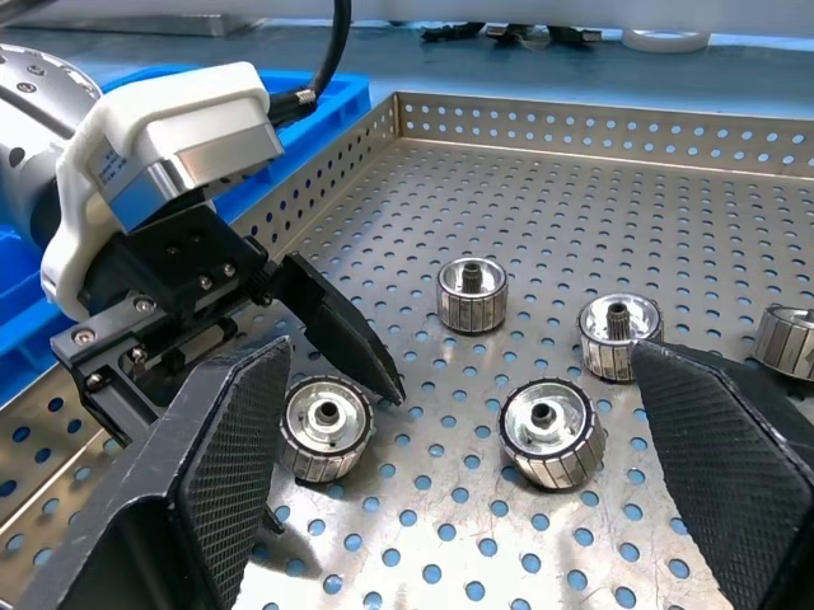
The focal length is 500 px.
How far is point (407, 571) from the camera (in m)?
0.17
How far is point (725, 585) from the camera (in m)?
0.07
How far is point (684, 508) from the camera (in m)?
0.08
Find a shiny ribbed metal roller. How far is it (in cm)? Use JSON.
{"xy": [326, 425], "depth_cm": 19.1}
